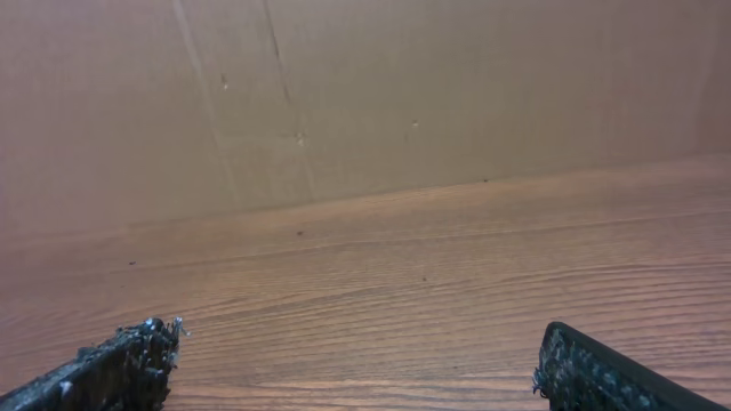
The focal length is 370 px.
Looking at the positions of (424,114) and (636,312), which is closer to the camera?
(636,312)

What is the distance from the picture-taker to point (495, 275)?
1.269 feet

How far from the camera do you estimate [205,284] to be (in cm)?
47.9

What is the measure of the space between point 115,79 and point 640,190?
0.805 m

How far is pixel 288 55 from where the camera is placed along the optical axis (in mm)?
562

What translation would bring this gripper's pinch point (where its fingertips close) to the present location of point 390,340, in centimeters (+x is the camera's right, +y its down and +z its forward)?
(2.5, 8.9, 24.1)

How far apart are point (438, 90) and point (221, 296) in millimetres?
416

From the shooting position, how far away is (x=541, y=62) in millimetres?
525

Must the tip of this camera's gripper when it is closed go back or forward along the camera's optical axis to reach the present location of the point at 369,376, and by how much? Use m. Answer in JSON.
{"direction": "forward", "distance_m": 0.210}

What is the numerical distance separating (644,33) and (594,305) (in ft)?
1.322

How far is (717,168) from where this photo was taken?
0.492m

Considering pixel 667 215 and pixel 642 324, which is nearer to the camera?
pixel 642 324

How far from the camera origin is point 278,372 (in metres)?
0.326

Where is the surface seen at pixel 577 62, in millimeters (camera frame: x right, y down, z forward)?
(304, -200, 520)

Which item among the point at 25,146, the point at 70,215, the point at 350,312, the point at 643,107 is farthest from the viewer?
the point at 70,215

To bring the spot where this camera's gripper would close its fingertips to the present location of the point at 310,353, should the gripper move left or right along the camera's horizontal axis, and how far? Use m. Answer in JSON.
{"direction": "left", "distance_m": 0.048}

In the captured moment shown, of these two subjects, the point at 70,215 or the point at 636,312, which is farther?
the point at 70,215

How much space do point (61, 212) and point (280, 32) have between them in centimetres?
57.8

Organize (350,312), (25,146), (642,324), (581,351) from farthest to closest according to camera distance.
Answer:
(25,146) → (350,312) → (642,324) → (581,351)

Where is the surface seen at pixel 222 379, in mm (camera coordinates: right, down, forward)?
(-126, 159, 332)

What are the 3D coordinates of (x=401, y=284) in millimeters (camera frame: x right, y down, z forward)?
(43, 88, 403)

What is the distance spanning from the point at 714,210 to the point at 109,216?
94.2cm

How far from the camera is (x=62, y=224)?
2.427ft

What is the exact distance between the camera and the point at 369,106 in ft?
1.902

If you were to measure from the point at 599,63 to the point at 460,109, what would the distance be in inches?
7.74

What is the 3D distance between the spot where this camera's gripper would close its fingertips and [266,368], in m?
0.279

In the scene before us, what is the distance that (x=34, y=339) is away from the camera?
44.2cm
